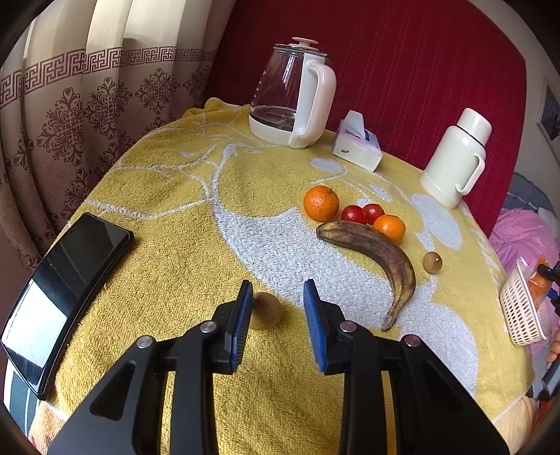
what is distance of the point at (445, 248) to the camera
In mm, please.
267 mm or so.

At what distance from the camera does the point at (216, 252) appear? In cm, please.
That's 17.7 cm.

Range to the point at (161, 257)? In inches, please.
I'd estimate 6.1 in.

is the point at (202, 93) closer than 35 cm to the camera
no

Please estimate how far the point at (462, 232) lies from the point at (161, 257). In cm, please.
Best guess: 50.0 cm.

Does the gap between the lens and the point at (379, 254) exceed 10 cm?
yes

